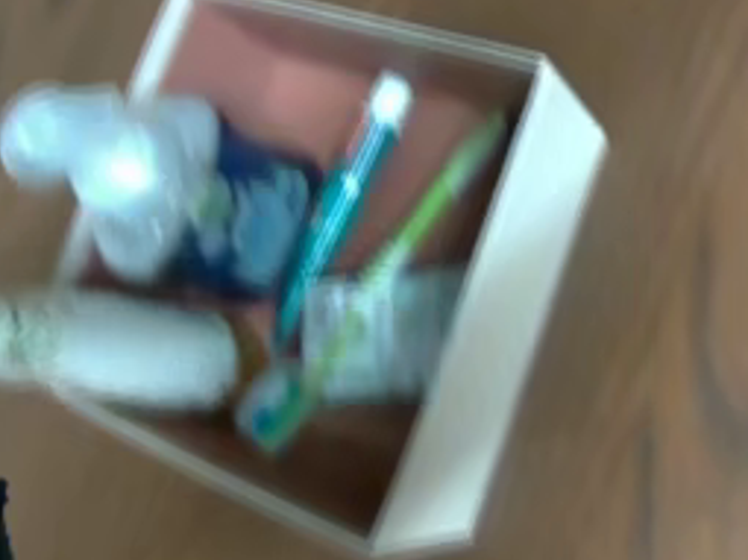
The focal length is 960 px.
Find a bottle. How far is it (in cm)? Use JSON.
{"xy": [195, 197], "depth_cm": 39.7}
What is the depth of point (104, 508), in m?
0.492
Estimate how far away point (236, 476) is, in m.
0.365
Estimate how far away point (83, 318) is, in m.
0.361
